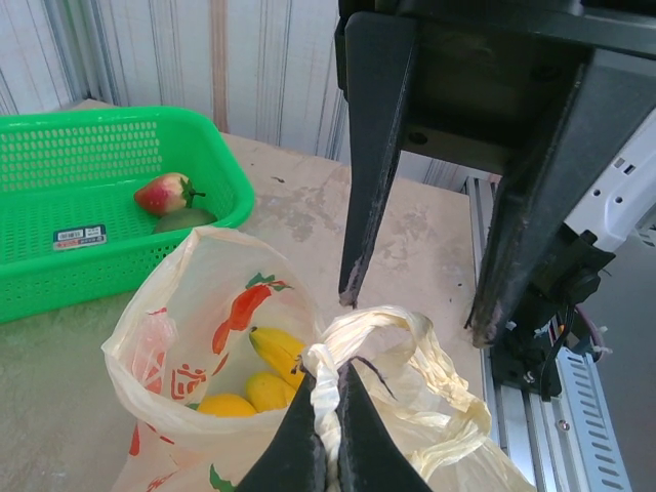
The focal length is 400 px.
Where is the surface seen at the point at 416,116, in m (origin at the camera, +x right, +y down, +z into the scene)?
(0.033, -0.045, 0.140)

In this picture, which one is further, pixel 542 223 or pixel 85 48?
pixel 85 48

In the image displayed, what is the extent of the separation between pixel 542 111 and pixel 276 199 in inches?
19.29

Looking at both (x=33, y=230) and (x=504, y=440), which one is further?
(x=33, y=230)

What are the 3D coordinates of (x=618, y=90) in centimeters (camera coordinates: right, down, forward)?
(7.0, -3.6, 9.4)

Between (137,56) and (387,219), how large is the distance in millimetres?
539

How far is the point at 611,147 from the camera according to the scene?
9.5 centimetres

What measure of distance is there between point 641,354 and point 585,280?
0.193 meters

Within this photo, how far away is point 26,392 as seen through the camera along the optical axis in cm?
33.9

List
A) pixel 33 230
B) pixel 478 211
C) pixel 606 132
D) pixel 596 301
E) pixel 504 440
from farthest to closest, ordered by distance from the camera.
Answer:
pixel 478 211 → pixel 596 301 → pixel 33 230 → pixel 504 440 → pixel 606 132

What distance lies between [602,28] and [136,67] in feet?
2.628

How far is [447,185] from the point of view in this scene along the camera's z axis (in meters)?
0.734

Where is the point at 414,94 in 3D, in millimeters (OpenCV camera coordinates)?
(30, -50, 134)

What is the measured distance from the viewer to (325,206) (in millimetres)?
593

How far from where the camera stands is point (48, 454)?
0.308 m

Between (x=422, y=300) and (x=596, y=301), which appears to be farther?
(x=596, y=301)

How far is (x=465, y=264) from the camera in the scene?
0.545 m

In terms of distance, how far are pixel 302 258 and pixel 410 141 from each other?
0.367 metres

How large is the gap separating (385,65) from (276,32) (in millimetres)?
610

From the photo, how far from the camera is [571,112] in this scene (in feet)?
0.319

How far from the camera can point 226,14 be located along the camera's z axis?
63.8 cm

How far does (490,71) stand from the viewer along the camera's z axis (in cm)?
11.3

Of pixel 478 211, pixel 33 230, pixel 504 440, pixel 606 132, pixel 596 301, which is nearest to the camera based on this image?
pixel 606 132
